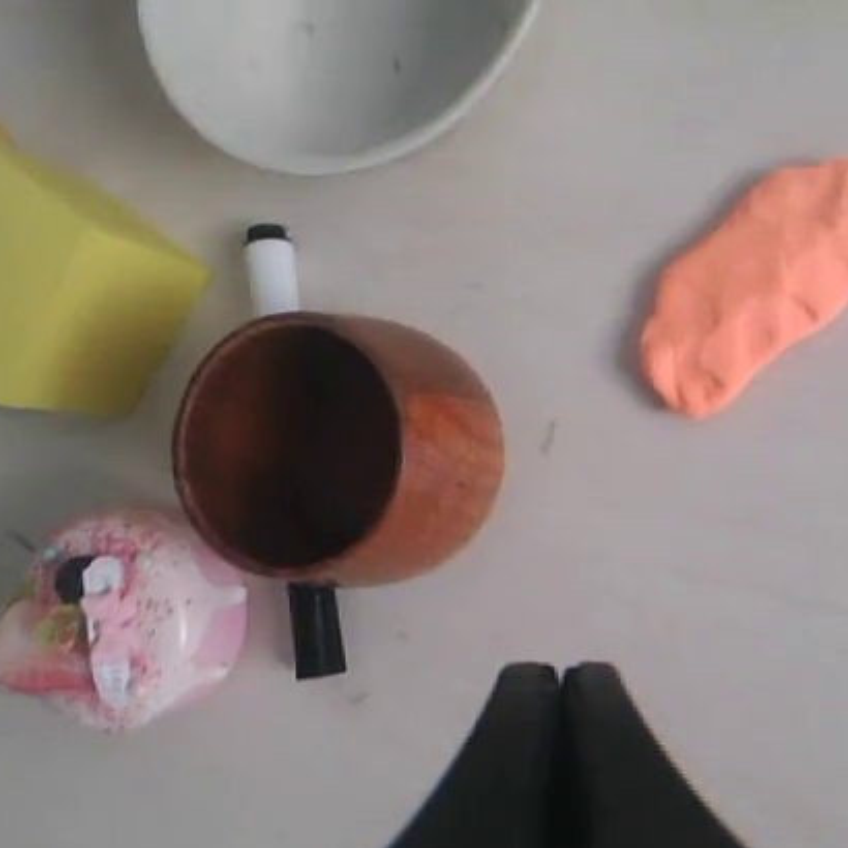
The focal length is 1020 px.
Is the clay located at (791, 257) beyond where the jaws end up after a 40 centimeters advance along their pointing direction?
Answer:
no
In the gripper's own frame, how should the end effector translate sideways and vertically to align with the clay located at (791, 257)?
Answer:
right by 6.8 centimeters, up by 2.6 centimeters
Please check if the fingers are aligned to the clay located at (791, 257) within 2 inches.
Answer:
no
